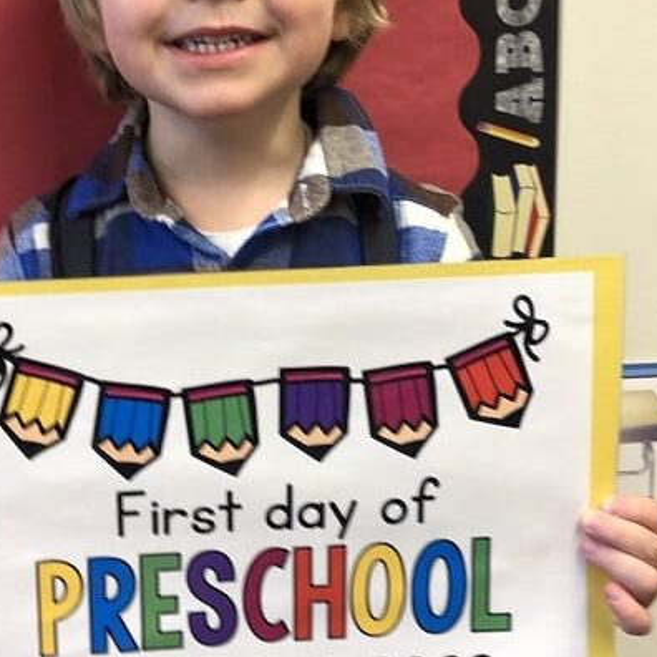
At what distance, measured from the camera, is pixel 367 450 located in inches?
28.2

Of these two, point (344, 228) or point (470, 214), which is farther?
point (470, 214)

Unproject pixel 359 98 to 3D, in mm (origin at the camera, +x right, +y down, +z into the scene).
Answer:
(22, -170, 950)

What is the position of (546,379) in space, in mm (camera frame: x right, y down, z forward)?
(119, 27, 720)

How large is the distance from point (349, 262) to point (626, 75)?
0.33m

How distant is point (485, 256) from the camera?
3.27 ft

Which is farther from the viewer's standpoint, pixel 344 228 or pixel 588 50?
pixel 588 50

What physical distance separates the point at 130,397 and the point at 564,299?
9.5 inches

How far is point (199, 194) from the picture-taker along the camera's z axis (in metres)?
0.80

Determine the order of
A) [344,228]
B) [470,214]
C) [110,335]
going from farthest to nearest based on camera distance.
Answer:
[470,214] > [344,228] > [110,335]

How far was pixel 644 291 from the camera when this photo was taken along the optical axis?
1.05 metres

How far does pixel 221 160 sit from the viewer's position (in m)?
0.80

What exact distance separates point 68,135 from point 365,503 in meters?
0.37

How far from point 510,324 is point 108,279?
0.22m

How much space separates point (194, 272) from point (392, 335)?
122 millimetres

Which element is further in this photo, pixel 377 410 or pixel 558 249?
pixel 558 249

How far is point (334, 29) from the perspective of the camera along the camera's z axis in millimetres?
821

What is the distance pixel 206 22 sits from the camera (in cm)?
72

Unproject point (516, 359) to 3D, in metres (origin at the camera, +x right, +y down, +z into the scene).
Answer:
(0.10, 0.02, 0.72)

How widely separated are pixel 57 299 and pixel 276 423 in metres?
0.14

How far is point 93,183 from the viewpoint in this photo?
0.81 metres

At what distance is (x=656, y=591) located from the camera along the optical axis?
29.0 inches

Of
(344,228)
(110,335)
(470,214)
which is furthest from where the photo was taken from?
(470,214)
